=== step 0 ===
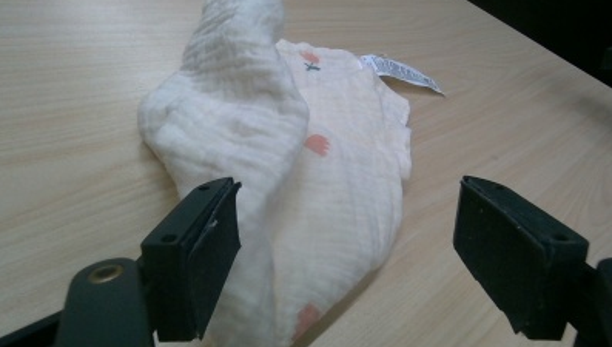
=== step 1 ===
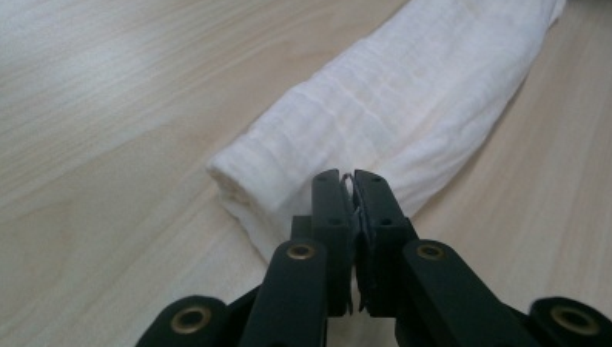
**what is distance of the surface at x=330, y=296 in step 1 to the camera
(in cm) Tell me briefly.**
I'd say 7.6 cm.

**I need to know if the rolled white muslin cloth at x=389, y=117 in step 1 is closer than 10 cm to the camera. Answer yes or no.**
No.

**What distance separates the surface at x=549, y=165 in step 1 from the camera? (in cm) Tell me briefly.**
That's 14.3 cm.

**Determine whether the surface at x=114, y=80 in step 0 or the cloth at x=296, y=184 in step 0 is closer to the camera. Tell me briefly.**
the cloth at x=296, y=184 in step 0

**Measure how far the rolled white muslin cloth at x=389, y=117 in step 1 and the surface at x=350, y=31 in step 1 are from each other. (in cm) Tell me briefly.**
Somewhere around 7.4 cm.

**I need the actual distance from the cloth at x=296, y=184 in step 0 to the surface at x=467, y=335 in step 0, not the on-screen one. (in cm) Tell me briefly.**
About 10.6 cm apart.

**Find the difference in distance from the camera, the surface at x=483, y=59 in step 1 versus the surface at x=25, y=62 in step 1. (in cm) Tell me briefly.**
Looks like 2.8 cm.

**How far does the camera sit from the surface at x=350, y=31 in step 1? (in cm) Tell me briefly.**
Close to 18.5 cm.

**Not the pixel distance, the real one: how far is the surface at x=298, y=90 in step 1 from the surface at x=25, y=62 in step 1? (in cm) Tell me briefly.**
Somewhere around 12.2 cm.

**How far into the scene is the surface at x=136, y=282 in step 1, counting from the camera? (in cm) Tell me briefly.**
The surface at x=136, y=282 in step 1 sits about 10.2 cm away.

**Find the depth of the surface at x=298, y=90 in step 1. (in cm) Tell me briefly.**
The depth is 13.7 cm.

